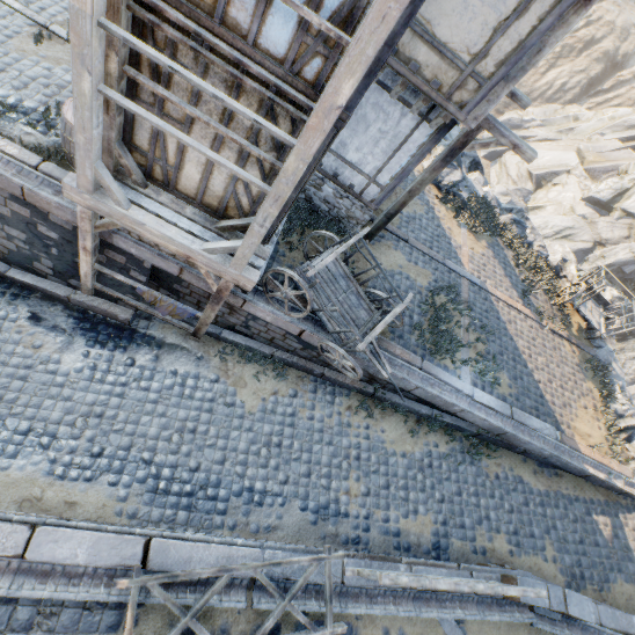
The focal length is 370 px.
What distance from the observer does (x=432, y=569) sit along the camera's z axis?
709 centimetres

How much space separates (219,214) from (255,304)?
1958 millimetres

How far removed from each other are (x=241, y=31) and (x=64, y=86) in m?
5.98

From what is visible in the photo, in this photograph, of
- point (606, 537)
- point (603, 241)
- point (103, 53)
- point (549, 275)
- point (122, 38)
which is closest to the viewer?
point (122, 38)

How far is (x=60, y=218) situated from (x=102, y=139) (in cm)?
244

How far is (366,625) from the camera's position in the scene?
626 cm

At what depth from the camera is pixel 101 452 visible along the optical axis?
7.57 metres

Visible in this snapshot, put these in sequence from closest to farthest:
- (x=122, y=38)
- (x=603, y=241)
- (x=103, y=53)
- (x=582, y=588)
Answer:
(x=122, y=38), (x=103, y=53), (x=582, y=588), (x=603, y=241)

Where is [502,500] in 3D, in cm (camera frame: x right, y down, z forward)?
(473, 469, 1005)

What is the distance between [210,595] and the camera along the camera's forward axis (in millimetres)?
5207

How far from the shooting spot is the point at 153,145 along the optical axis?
5.94 m

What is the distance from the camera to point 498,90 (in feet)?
20.9

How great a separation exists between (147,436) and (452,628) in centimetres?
683

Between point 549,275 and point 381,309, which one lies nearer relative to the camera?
point 381,309

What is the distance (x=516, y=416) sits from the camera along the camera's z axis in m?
10.1

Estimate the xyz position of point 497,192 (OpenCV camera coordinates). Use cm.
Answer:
(1642, -1150, 3458)

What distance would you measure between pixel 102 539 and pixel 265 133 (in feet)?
20.0

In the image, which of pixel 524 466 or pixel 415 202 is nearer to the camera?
pixel 524 466

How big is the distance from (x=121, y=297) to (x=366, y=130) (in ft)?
22.2

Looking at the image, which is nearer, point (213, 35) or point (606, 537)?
point (213, 35)

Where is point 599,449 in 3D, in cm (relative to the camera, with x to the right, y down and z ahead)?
(818, 381, 1145)

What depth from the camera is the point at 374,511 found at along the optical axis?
8.85 m

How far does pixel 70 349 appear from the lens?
8252 mm
